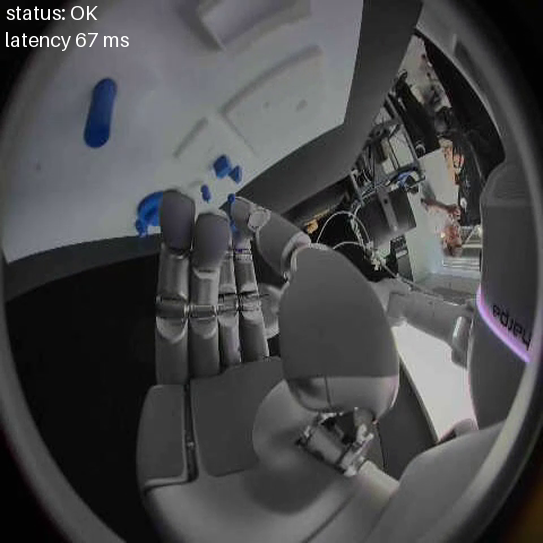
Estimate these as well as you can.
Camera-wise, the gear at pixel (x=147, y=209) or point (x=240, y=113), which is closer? Of the gear at pixel (x=147, y=209) and point (x=240, y=113), the camera is closer to point (x=240, y=113).
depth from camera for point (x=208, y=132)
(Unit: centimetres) Along the camera's viewing axis, point (x=208, y=132) is 13.4 cm out.
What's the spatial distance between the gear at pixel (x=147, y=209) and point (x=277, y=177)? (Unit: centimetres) The distance separating the gear at pixel (x=147, y=209) and point (x=277, y=177) is roughly 27.7 cm.
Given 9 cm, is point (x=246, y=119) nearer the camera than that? Nope.
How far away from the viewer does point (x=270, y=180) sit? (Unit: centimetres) Point (x=270, y=180) appears at a camera distance of 33.7 cm.
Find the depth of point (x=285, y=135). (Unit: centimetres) Point (x=285, y=135) has a depth from the camera of 19.5 cm.
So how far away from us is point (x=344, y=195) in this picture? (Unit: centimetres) Point (x=344, y=195) lies at roughly 125.0 cm from the camera.
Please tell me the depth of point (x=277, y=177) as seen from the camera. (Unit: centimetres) The photo places point (x=277, y=177) at a depth of 33.3 cm.
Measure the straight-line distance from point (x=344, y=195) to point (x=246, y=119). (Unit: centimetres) The 3D distance between point (x=344, y=195) and point (x=246, y=119) comes to 140.1 cm.
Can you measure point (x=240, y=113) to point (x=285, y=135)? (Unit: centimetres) Between point (x=240, y=113) and point (x=285, y=135), the distance is 9.2 cm.
